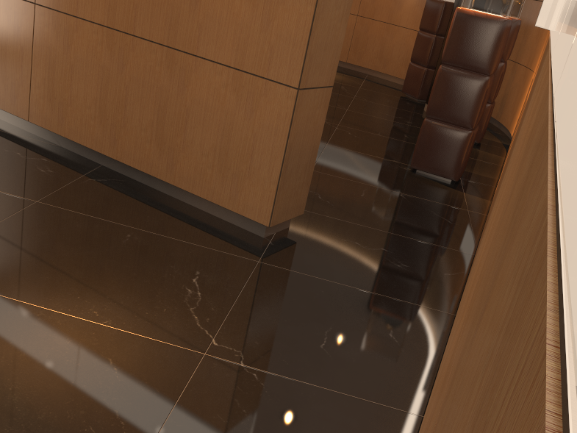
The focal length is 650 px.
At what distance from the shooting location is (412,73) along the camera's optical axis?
10.2m

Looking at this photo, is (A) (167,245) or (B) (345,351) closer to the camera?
(B) (345,351)

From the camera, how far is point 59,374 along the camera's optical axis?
240 cm

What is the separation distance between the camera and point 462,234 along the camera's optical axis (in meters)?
4.77

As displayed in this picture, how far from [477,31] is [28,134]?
3.73 meters

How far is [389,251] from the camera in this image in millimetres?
4173

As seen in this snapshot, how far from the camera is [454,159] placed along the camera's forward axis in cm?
594

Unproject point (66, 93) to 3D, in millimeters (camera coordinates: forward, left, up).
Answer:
(4515, 1526, 843)

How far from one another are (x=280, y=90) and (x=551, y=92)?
262 cm

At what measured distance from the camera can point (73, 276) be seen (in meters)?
3.08

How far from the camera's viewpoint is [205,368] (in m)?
2.62

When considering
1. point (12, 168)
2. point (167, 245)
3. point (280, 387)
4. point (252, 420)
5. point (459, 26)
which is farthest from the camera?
point (459, 26)

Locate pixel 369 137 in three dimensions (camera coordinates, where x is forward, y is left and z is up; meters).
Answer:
(7.08, -0.88, 0.85)

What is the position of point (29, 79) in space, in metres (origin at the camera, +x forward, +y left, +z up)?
(4.68, 1.85, 0.98)

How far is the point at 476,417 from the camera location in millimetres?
408

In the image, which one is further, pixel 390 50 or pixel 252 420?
pixel 390 50

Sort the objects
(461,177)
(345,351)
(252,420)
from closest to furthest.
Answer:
(252,420), (345,351), (461,177)

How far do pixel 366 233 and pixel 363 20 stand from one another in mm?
8055

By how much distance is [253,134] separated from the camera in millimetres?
3779

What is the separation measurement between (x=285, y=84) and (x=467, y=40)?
8.78 feet

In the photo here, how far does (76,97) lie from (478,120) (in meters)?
3.41

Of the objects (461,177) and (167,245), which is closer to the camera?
(167,245)

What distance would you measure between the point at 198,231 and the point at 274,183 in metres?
0.54
